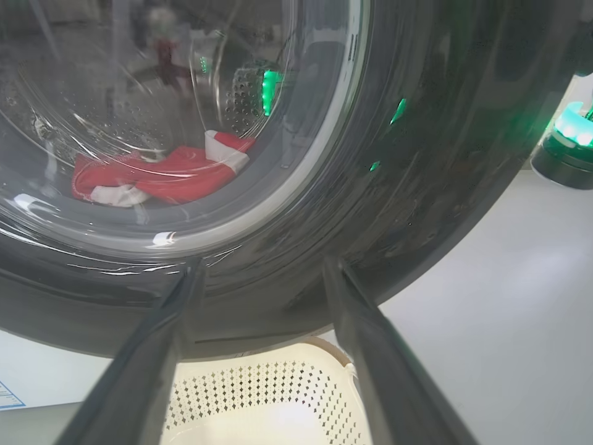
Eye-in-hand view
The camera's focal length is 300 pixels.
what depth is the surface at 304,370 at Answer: 16.2 in
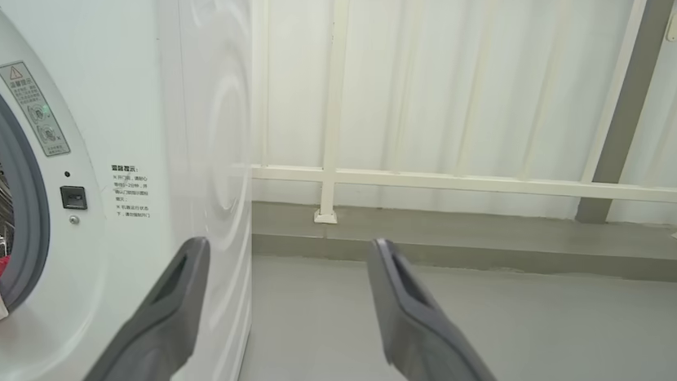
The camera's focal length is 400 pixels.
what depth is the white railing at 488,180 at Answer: 46.8 in
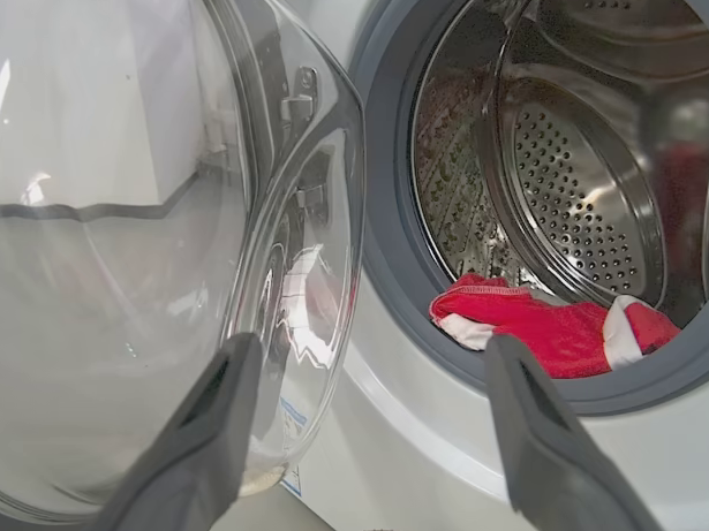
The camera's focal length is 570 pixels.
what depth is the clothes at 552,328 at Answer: 16.9 in
